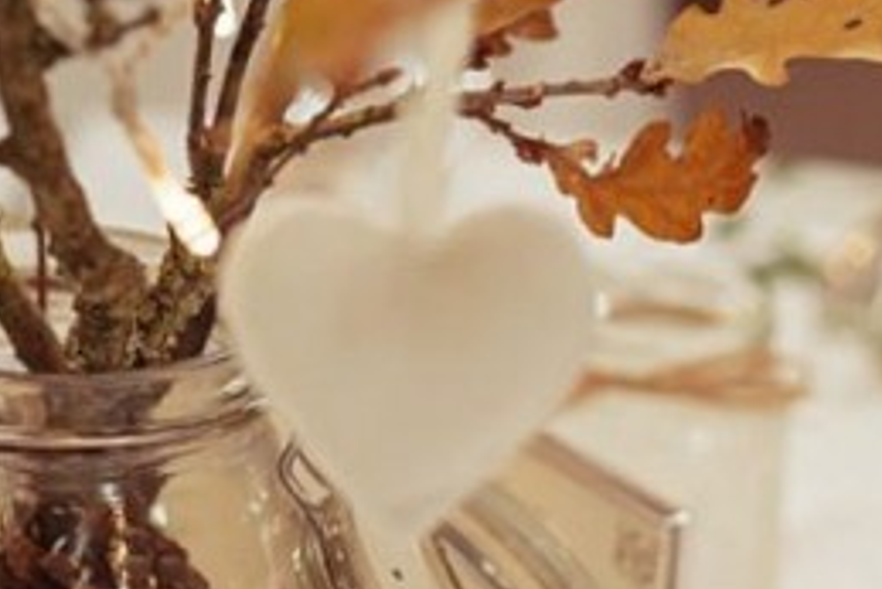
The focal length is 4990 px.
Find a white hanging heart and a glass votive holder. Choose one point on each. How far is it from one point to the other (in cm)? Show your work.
White hanging heart: at (406, 345), depth: about 76.8 cm
Glass votive holder: at (713, 471), depth: about 113.0 cm
Offset across the image: about 11.0 cm
Depth offset = 113.0 - 76.8 = 36.2 cm
Distance = sqrt(offset across the image^2 + depth offset^2) = sqrt(11.0^2 + 36.2^2) = 37.8 cm
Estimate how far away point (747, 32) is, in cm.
85.8
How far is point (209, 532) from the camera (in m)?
0.913
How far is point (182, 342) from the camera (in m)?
0.903
